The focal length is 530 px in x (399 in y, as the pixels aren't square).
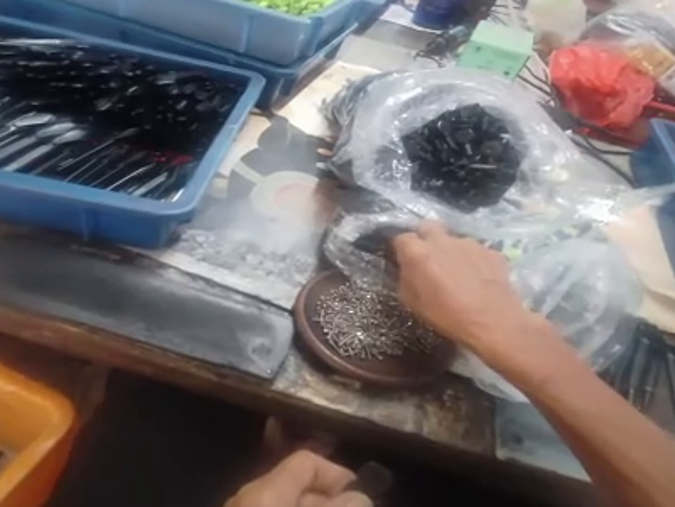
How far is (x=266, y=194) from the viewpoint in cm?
49.0

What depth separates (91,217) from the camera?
36.2cm

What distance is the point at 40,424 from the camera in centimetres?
43.8

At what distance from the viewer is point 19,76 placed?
413 mm

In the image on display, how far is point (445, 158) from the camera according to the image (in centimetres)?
51.8

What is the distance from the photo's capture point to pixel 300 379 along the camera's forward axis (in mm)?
359

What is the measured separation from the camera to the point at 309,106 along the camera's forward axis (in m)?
0.637

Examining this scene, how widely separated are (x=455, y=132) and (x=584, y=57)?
0.570 metres

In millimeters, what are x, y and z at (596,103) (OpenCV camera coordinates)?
(450, -351, 912)

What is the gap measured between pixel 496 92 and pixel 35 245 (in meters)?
0.404

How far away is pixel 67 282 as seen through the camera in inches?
13.41

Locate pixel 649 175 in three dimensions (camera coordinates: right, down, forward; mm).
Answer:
(392, -136, 688)

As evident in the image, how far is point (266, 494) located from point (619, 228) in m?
0.445

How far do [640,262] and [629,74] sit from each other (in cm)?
61.5

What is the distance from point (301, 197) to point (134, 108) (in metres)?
0.186

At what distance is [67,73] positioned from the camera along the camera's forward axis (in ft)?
1.376

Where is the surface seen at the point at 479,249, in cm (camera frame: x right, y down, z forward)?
(9.2, -0.7, 36.1)
